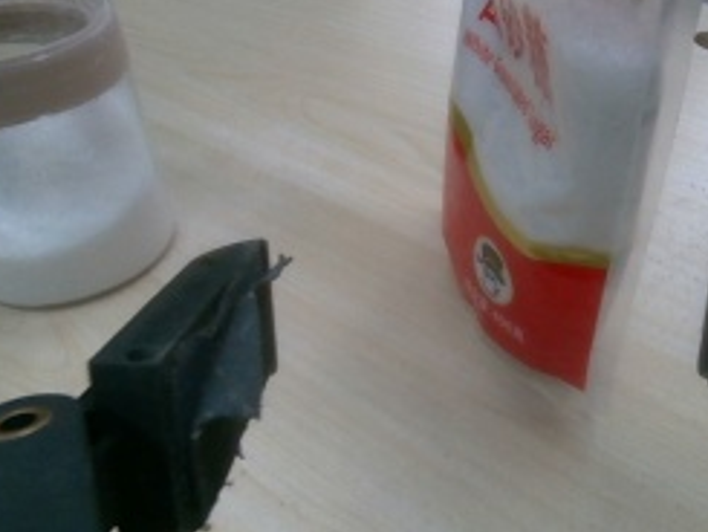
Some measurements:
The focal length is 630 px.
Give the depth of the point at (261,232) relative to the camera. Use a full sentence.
Along the camera's viewing axis, the point at (261,232) is 27.9 cm out.
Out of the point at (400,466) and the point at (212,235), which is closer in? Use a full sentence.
Measured from the camera, the closer of the point at (400,466) and the point at (212,235) is the point at (400,466).
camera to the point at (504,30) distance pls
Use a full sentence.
Relative to the camera, the point at (504,30) sits at a depth of 16.5 cm.
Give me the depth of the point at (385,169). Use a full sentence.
Looking through the camera, the point at (385,169) is about 31.1 cm away.
